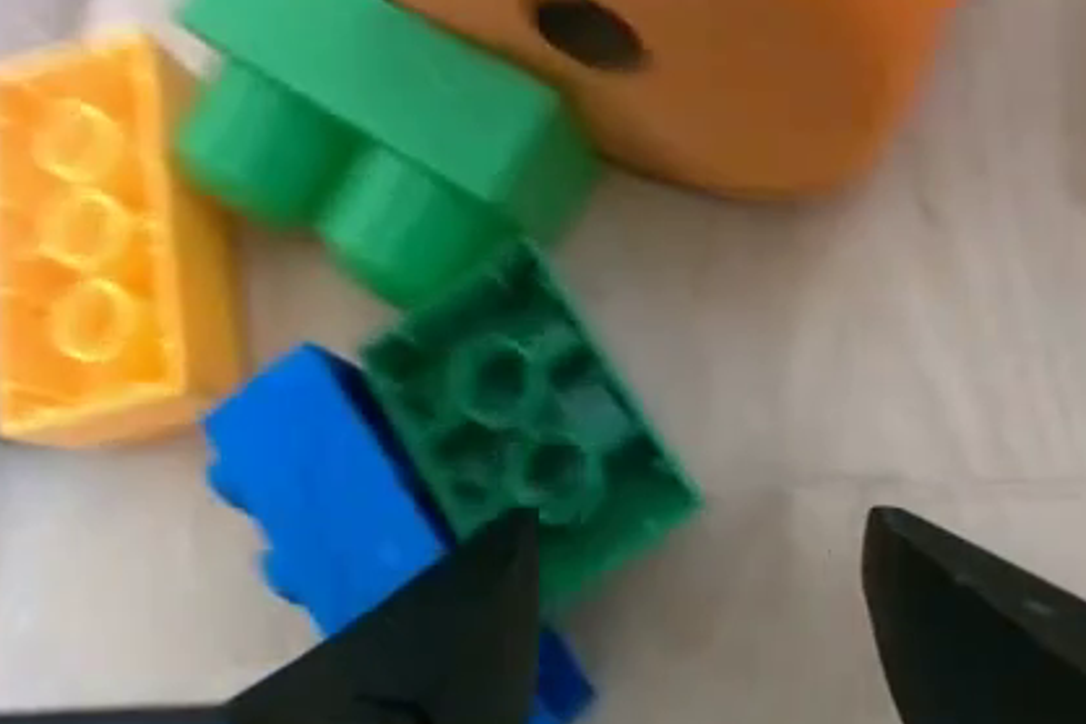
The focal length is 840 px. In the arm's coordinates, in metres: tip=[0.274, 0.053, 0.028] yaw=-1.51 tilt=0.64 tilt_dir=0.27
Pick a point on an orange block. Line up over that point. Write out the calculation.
Orange block: pixel (110, 290)
Spot straight below the gripper: (719, 556)
Offset right in the image ≈ -0.095 m
Offset up in the image ≈ 0.041 m
Image right, in the arm's axes = (cos(yaw), sin(yaw)) = (cos(-1.51), sin(-1.51)) = (0.061, -0.998)
Image up, in the arm's axes = (-sin(yaw), cos(yaw)) = (0.998, 0.061)
Move = offset right × image right + offset up × image up = -0.095 × (0.061, -0.998) + 0.041 × (0.998, 0.061) = (0.035, 0.097) m
Goal = tip + move = (0.274, 0.053) + (0.035, 0.097) = (0.309, 0.150) m
Length of the move = √(0.035² + 0.097²) = 0.103 m
Lined up already (within 0.02 m)? 0.103 ≥ 0.02, so no
